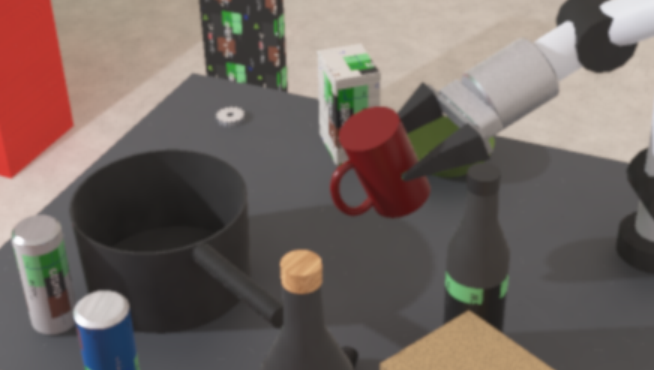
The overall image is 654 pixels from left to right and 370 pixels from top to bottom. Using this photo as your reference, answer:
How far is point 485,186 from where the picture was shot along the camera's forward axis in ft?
3.295

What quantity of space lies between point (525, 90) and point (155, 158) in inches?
17.16

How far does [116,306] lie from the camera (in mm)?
1013

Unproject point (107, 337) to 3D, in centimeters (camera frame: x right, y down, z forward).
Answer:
(-20.7, 14.5, 100.3)

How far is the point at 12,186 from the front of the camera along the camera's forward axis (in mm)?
2769

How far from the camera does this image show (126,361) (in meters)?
1.032

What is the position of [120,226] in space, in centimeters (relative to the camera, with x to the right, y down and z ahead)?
(-25.2, 5.2, 129.9)

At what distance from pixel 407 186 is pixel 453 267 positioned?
120 millimetres

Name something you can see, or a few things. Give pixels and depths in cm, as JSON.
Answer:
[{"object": "mug", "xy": [380, 165], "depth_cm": 111.3}, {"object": "can", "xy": [110, 355], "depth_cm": 101.6}]

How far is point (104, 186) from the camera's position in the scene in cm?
125.4

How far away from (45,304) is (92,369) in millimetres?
148

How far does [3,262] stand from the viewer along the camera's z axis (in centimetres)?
128.3

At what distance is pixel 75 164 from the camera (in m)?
2.849

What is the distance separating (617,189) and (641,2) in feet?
1.097

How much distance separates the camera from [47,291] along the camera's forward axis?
3.728 feet
